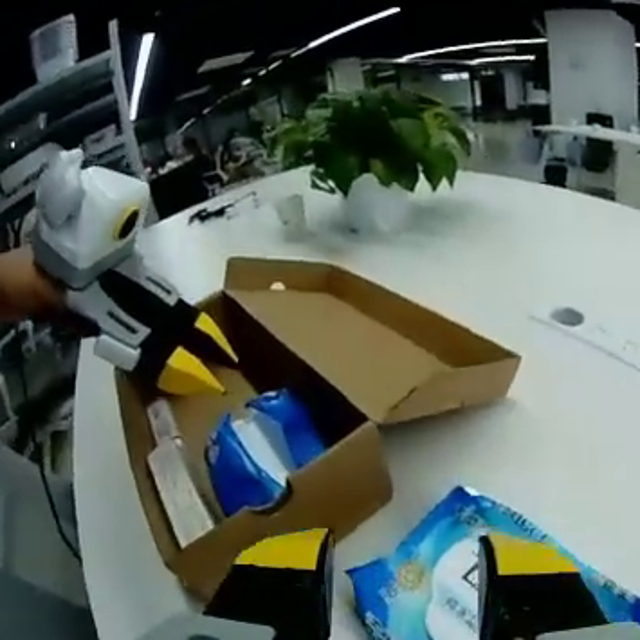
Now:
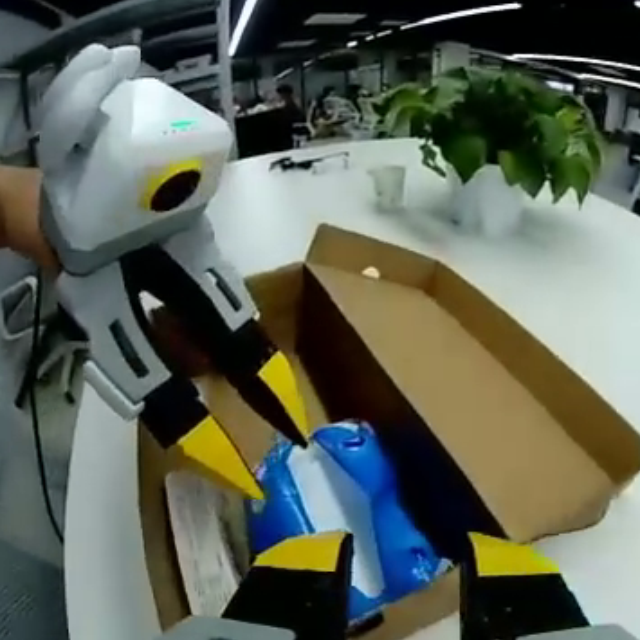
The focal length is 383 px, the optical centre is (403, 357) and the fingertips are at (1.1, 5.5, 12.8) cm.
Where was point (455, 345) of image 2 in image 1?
[349, 323]
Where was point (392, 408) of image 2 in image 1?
[302, 376]
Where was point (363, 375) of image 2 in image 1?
[278, 359]
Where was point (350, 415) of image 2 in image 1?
[273, 387]
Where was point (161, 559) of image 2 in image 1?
[152, 505]
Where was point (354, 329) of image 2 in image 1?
[267, 329]
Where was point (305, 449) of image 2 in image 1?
[244, 419]
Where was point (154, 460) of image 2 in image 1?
[138, 428]
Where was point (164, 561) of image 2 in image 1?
[154, 506]
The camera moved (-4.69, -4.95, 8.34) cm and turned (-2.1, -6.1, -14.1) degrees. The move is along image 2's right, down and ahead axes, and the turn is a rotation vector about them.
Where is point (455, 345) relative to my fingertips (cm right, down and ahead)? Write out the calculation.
Same point in image 1: (349, 323)
Lens distortion: small
Corrected for the turn = (349, 323) rotated by (2.1, 6.1, 14.1) degrees = (401, 302)
Disparity in x = 401 - 455 = -54 px
Pixels from centre = 401 - 403 = -2 px
Depth = (focal length * move right - pixels from centre * move ahead) / disparity = (383 * (-4.69) - (-2) * 8.34) / (-54) = (-1796.27 - (-16.68)) / (-54) = -1779.59 / (-54) = 33.0 cm
Right of the camera = (x - centre x) * depth / focal length = (455 - 403) * 33.0 / 383 = 4.5 cm
Down from the camera = (y - centre y) * depth / focal length = (345 - 357) * 33.0 / 383 = -1.0 cm
Offset = (right, down, depth) - fingertips = (4.5, -1.0, 33.0) - (1.1, 5.5, 12.8) = (3.4, -6.5, 20.2) cm
Between the fingers? no
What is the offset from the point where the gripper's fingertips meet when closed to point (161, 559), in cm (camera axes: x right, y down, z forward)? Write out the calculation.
Same point in image 1: (152, 505)
Lens distortion: too large to triangulate
Depth by eye: about 13.6 cm
Right of the camera: about -11.5 cm
Down from the camera: about 9.6 cm
Offset = (right, down, depth) - fingertips = (-11.5, 9.6, 13.6) - (1.1, 5.5, 12.8) = (-12.6, 4.1, 0.8) cm
Between the fingers? no
